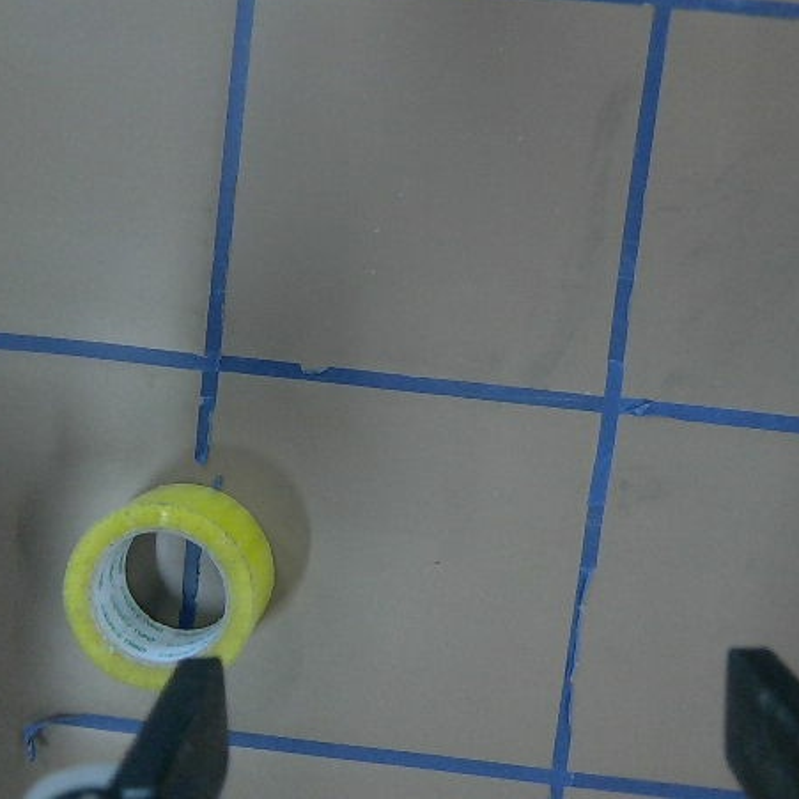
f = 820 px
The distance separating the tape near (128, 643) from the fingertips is 374mm.
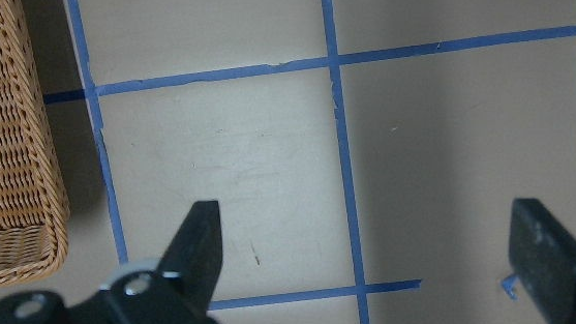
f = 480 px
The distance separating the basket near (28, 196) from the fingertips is 435mm.
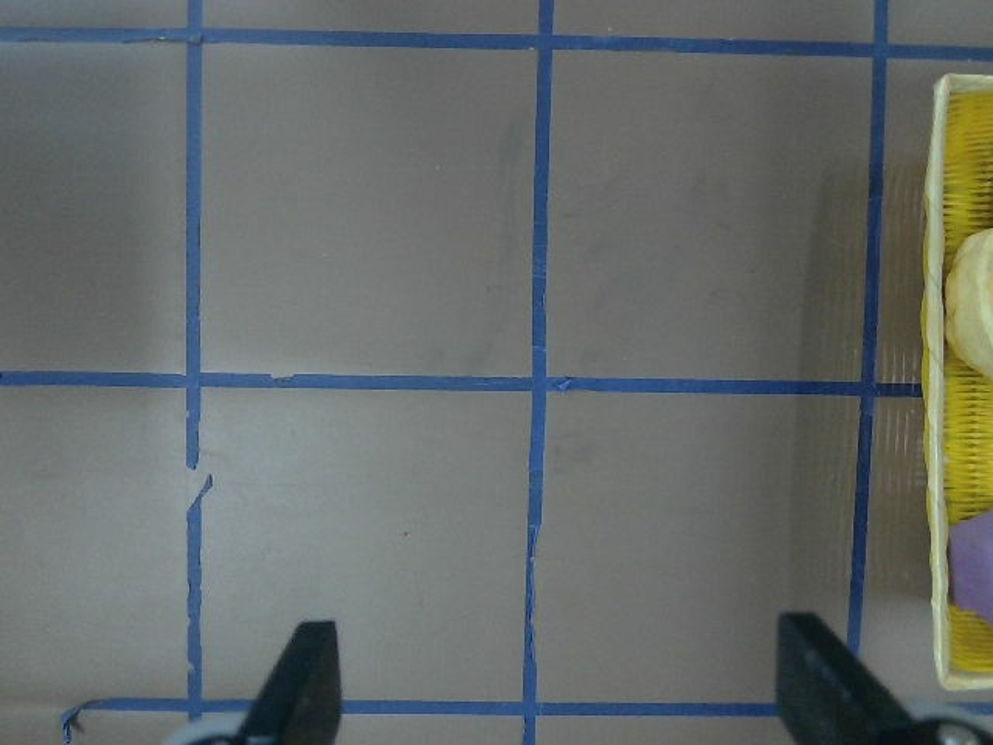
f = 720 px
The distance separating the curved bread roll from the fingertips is 442mm.
